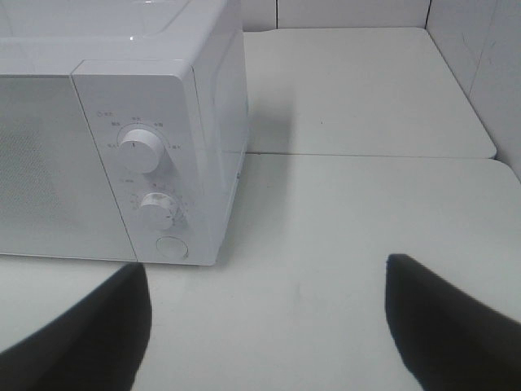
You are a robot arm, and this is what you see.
(1) the microwave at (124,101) less than 0.091 m from the end effector fingertips
True or false?
Solution: False.
